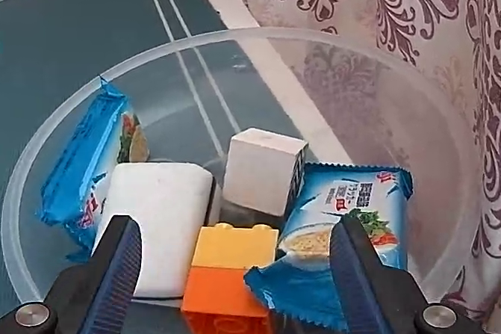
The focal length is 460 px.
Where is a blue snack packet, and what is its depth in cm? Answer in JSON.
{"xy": [109, 137], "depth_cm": 21.1}
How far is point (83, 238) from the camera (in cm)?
18.6
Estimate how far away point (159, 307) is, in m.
0.185
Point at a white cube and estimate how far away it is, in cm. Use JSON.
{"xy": [262, 178], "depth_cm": 19.6}
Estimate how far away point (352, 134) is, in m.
0.257
